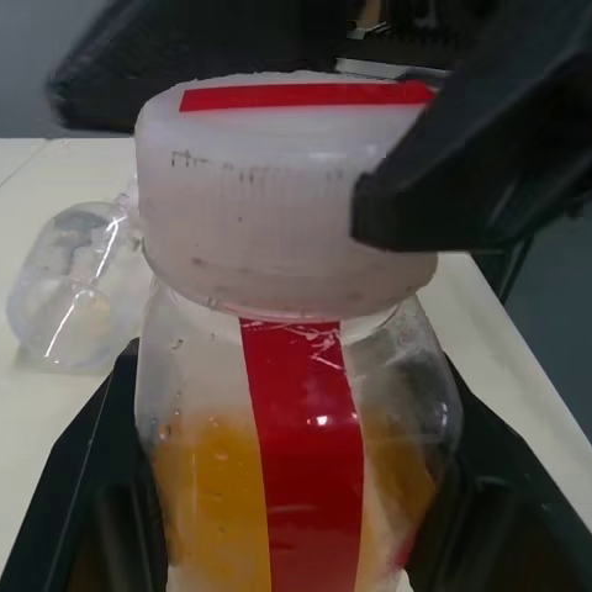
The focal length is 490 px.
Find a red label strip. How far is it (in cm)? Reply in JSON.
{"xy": [300, 394], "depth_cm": 5.6}
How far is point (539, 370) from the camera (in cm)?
24.2
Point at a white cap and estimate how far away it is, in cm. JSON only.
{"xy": [268, 249], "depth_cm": 5.3}
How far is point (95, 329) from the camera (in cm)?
24.4
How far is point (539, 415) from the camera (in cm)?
21.9
